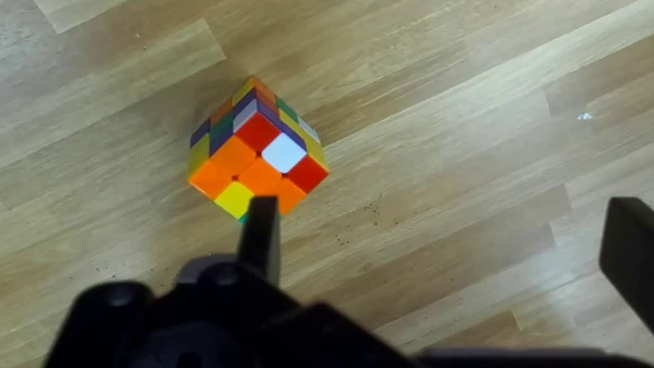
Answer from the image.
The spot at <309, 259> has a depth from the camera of 439 mm.
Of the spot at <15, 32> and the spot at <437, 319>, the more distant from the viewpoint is the spot at <437, 319>.
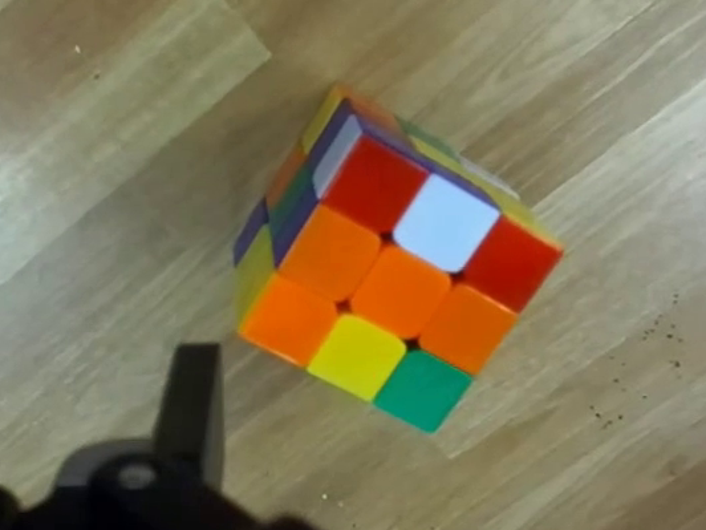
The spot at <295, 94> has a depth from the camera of 266 mm.
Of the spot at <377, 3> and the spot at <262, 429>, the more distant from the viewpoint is the spot at <262, 429>.
